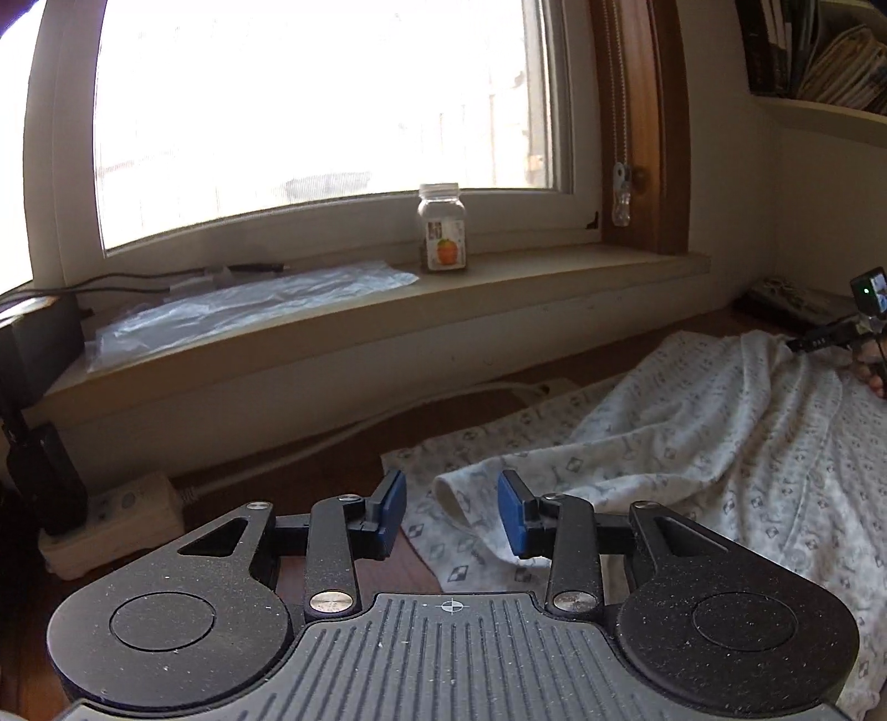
Q: How wide does the jar measure (inches)? Answer in JSON.
A: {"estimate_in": 1.6}
Q: What's the camera's distance to the power strip (inches)? Answer in JSON.
A: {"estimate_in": 7.6}
Q: Seen from the camera, which is farther off, the jar or the plastic sheet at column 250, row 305? Answer in JSON.
A: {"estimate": "jar"}
